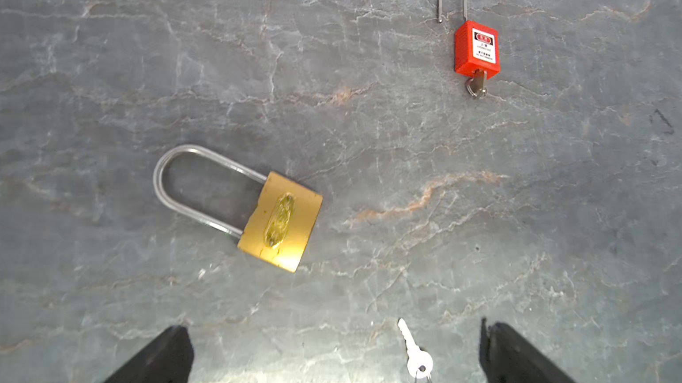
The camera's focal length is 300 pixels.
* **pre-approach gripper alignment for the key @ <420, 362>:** 75 millimetres to the right / 148 millimetres down.
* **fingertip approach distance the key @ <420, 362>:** 91 millimetres.
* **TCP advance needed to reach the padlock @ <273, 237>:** 108 millimetres.
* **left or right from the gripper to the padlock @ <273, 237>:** Left.
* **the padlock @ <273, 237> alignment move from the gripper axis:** 38 millimetres to the left / 43 millimetres down.
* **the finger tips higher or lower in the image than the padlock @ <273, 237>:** Lower.
